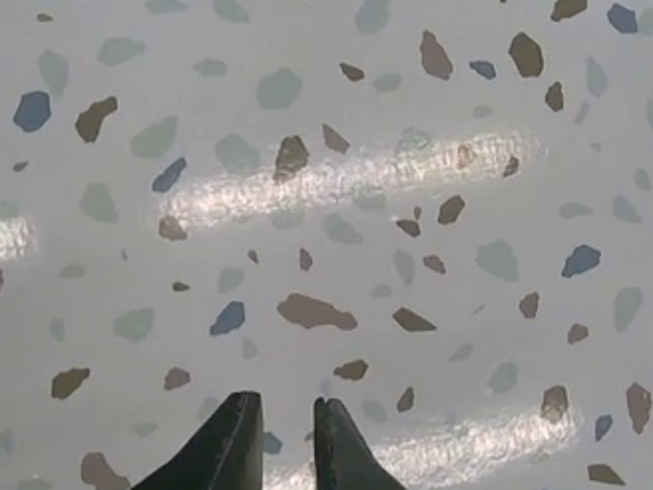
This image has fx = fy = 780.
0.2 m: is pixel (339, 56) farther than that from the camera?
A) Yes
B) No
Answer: A) Yes
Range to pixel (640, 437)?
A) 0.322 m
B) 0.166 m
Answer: A) 0.322 m
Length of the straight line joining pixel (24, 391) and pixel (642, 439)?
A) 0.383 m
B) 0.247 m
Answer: B) 0.247 m
